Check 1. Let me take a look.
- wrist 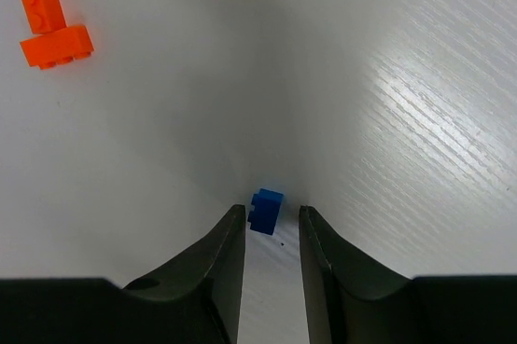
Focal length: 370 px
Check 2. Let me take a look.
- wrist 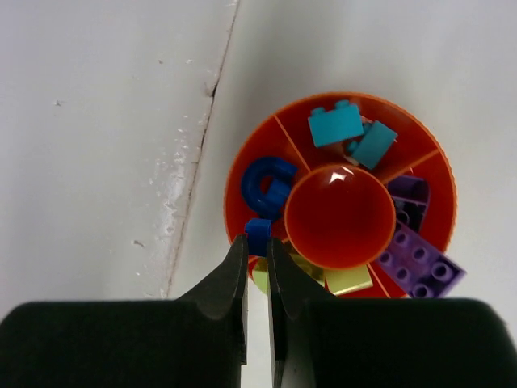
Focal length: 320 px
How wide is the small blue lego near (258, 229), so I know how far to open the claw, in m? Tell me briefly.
0.011 m wide.
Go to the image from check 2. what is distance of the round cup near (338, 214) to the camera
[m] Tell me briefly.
That's 0.206 m.
